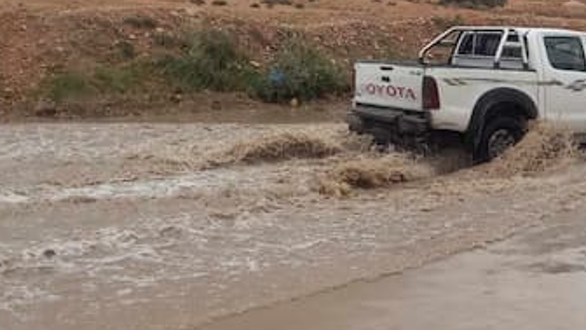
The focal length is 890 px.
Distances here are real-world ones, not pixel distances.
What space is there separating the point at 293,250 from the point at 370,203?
1928 mm

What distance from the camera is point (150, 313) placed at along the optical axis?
5.84m

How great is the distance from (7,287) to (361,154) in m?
5.71

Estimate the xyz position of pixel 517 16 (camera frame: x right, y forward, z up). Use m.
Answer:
(7.83, 30.51, 5.18)

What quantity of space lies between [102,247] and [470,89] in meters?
4.96

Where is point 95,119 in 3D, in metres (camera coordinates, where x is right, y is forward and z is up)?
(-3.33, 15.18, 0.77)

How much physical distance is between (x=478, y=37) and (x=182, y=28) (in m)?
8.71

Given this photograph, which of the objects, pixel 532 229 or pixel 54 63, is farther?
pixel 54 63

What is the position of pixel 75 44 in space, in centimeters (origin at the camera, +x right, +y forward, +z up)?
(-414, 1719, 230)

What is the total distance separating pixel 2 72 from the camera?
15.9 metres

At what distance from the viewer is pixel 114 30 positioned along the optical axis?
17962 millimetres

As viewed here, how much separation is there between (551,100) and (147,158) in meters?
5.05

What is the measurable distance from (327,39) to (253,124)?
5986 millimetres

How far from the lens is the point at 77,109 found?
15.4 metres

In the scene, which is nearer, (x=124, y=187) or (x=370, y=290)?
(x=370, y=290)

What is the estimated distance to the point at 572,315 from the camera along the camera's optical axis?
5909 mm

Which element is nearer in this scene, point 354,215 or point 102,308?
point 102,308

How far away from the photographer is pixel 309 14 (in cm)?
2517

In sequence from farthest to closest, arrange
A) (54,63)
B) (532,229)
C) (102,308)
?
1. (54,63)
2. (532,229)
3. (102,308)

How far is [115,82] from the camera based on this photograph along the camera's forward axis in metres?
16.5

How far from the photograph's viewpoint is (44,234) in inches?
300

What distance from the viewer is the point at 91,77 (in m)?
16.3

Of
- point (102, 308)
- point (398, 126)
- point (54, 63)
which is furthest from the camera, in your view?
point (54, 63)
